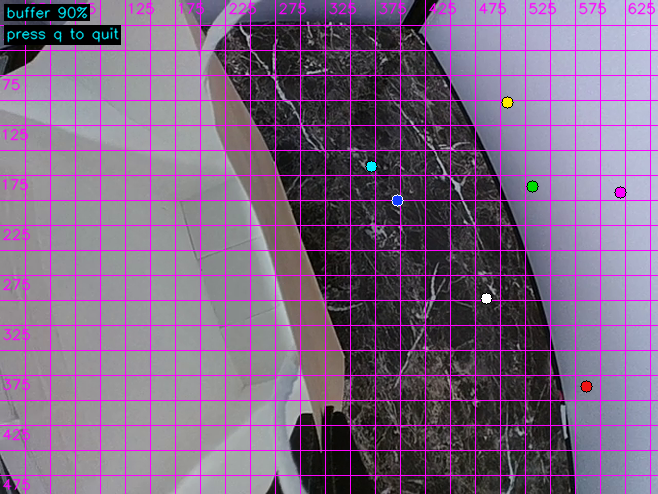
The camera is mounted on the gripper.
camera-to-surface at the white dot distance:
18 inches
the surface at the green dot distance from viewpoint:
19 inches
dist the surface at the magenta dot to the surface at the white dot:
10 inches
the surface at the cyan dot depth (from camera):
18 inches
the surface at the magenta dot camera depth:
13 inches
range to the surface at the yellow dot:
19 inches
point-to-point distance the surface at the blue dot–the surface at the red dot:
17 inches
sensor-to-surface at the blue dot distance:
18 inches
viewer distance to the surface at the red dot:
16 inches
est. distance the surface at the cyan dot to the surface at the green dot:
11 inches
